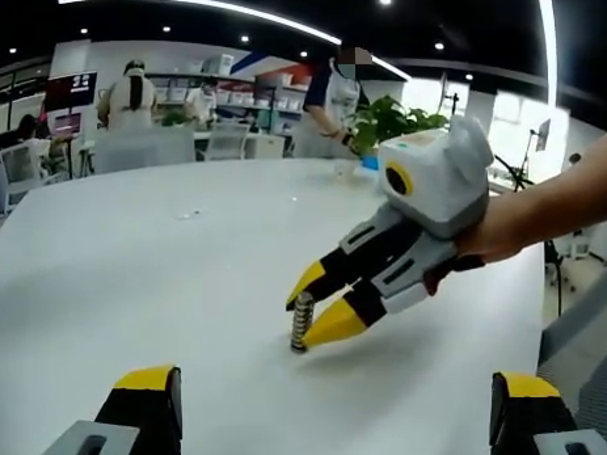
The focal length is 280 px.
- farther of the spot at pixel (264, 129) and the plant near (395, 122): the spot at pixel (264, 129)
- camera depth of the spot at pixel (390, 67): 4.9 m
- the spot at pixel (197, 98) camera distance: 3.1 m
